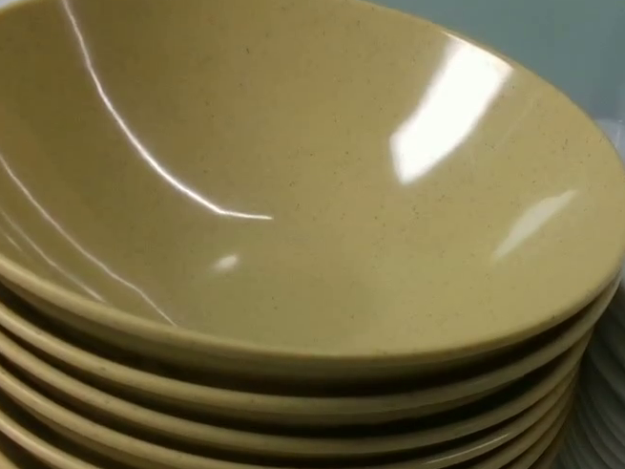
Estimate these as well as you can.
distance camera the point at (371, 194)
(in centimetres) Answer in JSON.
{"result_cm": 35.9}
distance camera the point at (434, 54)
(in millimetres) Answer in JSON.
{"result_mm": 355}
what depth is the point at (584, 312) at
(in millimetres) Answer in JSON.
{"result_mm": 236}
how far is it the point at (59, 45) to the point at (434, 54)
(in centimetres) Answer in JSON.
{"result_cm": 14.3}
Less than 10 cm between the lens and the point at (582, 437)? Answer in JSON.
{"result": false}
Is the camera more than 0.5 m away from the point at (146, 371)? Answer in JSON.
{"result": false}
